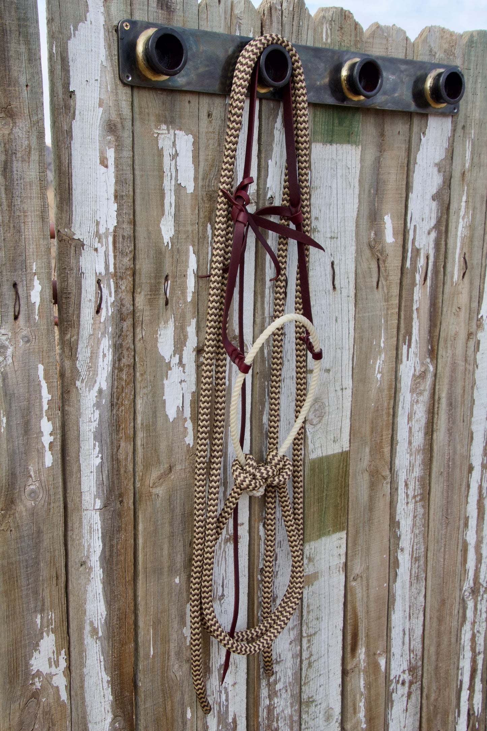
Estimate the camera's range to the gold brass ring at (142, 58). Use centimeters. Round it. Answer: Approx. 143 centimeters.
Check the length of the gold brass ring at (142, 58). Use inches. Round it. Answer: Approx. 3 inches.
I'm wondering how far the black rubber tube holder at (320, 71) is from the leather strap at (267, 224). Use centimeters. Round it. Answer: Approx. 34 centimeters.
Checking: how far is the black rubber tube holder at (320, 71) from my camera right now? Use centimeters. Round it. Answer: Approx. 161 centimeters.
